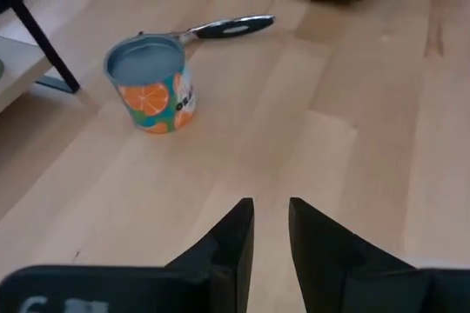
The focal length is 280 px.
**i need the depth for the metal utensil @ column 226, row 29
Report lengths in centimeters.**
31.5 cm

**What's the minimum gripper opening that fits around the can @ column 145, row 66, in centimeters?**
5.7 cm

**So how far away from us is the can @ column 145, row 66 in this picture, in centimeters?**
23.1 cm

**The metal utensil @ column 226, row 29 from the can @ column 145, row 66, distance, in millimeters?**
126 mm

